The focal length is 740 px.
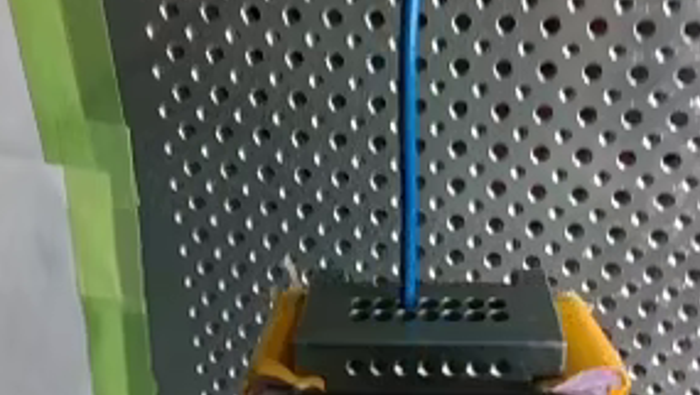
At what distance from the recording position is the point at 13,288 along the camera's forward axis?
0.470 meters

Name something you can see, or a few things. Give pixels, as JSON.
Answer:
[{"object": "dark connector", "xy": [428, 329]}]

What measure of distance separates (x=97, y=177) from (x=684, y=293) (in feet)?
1.033

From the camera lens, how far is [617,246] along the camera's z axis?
359 millimetres

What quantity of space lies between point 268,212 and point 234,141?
0.043 m

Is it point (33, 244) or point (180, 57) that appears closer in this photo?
point (180, 57)

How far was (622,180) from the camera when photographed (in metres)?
0.345

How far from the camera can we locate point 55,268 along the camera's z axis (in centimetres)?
45.2

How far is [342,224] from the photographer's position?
1.283ft

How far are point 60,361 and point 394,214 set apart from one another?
24.6cm

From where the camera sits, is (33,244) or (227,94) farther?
(33,244)

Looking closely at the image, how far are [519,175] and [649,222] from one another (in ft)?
0.221

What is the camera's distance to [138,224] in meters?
0.422

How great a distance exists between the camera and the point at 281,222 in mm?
400

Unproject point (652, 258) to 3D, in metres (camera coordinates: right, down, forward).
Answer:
(0.151, 0.031, 0.358)

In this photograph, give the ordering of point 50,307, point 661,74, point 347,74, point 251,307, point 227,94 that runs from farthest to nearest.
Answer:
point 50,307
point 251,307
point 227,94
point 347,74
point 661,74

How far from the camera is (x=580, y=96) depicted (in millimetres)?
334

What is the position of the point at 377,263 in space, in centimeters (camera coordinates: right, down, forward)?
(1.5, 3.6, 39.7)
